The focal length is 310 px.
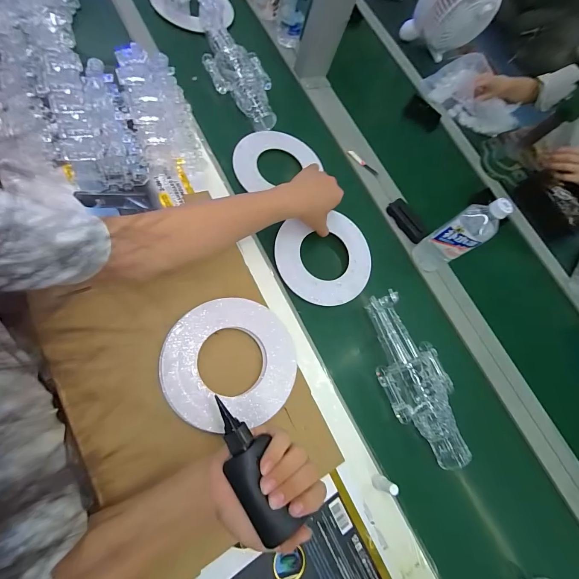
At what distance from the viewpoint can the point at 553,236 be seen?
0.80m

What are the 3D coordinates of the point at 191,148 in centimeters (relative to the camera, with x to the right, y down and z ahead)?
(-17.2, -24.7, 53.7)

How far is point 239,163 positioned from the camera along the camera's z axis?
1.984 ft

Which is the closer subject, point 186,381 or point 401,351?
point 186,381

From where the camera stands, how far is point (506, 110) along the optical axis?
0.90 metres

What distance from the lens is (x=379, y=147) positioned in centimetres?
100.2

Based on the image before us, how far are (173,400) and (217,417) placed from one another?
6.6 cm

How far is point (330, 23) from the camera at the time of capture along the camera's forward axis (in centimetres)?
71.6

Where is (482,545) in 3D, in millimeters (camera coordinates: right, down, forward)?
(325, 432, 514)

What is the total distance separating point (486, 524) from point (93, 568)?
1.993 feet

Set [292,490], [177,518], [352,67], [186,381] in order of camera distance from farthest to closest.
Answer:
[352,67] → [186,381] → [177,518] → [292,490]

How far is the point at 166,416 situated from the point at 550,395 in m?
0.83

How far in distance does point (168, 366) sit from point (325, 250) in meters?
0.34

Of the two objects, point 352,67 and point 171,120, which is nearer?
point 171,120

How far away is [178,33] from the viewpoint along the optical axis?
751 millimetres

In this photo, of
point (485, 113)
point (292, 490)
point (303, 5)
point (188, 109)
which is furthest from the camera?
point (485, 113)

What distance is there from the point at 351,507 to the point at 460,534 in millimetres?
236

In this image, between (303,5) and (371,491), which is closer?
(371,491)

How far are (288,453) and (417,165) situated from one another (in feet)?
3.03

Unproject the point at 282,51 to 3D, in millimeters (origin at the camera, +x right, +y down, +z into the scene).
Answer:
(-20, -638, 820)

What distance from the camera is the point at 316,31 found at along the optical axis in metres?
0.74

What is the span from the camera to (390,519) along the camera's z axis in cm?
46.1

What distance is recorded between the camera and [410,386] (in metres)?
0.50
